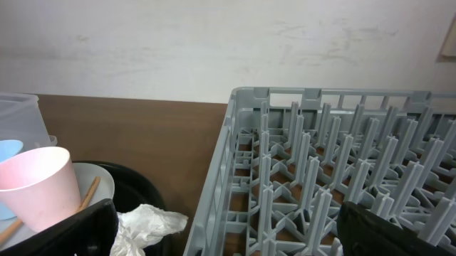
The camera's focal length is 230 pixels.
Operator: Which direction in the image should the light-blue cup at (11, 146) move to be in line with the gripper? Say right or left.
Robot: right
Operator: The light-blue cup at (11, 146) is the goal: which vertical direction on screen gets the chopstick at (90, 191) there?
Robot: up
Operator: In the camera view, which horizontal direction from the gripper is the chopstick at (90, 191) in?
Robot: left
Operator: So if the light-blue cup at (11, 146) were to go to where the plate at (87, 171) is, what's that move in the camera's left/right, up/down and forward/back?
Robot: 6.9 centimetres right / 4.4 centimetres down / 5.5 centimetres forward
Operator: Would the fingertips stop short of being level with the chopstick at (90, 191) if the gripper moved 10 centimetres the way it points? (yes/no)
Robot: yes
